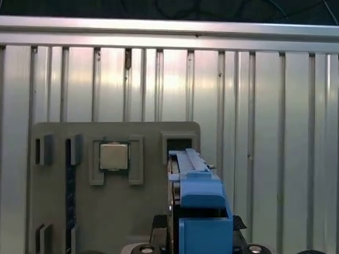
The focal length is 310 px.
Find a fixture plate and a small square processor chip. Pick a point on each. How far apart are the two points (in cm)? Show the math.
Fixture plate: pixel (123, 218), depth ≈ 37.9 cm
Small square processor chip: pixel (113, 155), depth ≈ 36.9 cm
Gap in the image plane ≈ 8.0 cm
Depth gap = 37.9 - 36.9 = 1.0 cm
Total distance = √(gap in the image plane² + depth gap²) = √(8.0² + 1.0²) = 8.1 cm
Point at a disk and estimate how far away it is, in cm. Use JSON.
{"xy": [200, 227], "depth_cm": 12.0}
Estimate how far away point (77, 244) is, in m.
0.372
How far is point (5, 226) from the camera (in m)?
0.383
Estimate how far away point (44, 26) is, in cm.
38.9
